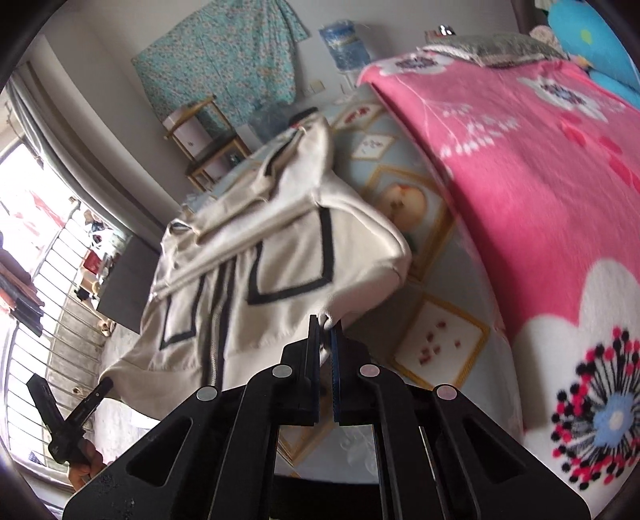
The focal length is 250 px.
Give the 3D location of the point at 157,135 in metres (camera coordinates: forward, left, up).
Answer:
(1.434, 1.370, 1.020)

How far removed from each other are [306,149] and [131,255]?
4.842 ft

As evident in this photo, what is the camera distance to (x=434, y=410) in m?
0.061

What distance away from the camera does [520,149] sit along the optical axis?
0.687 feet

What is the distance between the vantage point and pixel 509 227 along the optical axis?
19.1cm

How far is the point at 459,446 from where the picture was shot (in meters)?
0.043

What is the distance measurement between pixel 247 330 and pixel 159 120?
2205 millimetres

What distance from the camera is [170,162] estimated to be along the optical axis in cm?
153.5

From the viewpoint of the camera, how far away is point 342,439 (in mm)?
170

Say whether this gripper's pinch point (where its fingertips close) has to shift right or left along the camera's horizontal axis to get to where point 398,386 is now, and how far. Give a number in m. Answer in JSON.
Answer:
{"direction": "right", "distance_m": 0.022}

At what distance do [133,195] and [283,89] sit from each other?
1433 mm

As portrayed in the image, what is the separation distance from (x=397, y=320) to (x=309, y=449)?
0.146 m

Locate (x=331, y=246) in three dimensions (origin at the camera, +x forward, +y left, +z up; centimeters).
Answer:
(28.9, -0.5, 1.8)

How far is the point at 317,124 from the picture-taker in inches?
16.03

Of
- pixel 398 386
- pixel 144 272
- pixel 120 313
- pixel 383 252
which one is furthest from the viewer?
pixel 144 272

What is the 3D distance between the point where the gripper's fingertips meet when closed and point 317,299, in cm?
12.5

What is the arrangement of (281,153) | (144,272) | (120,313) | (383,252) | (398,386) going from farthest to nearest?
(144,272) > (120,313) > (281,153) > (383,252) > (398,386)

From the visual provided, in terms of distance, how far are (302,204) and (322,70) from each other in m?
1.799

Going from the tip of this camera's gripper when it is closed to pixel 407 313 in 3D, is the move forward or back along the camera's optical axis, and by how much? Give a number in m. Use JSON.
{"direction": "forward", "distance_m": 0.068}

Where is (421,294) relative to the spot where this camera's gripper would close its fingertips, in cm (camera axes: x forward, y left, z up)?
(6.8, -8.0, 0.8)

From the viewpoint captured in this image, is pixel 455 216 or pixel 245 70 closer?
pixel 455 216

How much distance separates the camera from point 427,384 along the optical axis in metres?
0.159

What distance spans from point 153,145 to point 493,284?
2132 mm

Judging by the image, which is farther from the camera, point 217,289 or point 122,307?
point 122,307

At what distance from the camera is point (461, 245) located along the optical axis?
207 millimetres

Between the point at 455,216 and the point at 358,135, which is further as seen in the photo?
the point at 358,135

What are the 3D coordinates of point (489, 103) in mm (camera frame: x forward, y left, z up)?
(291, -286, 279)
